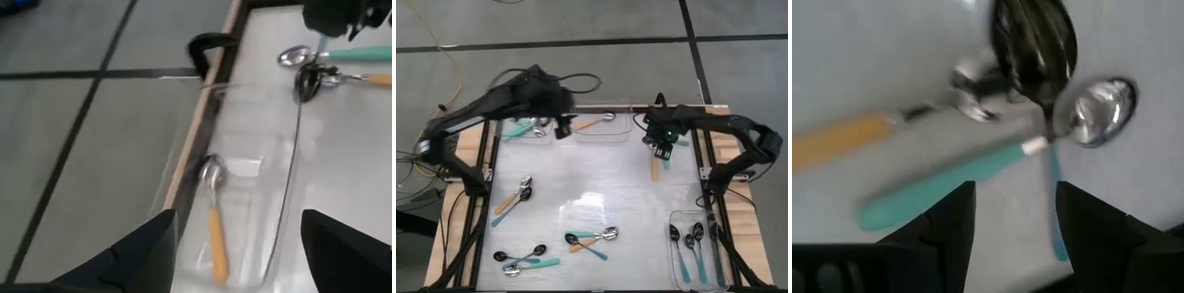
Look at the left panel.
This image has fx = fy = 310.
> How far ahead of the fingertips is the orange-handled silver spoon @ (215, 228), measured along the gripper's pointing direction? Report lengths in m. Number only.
0.294
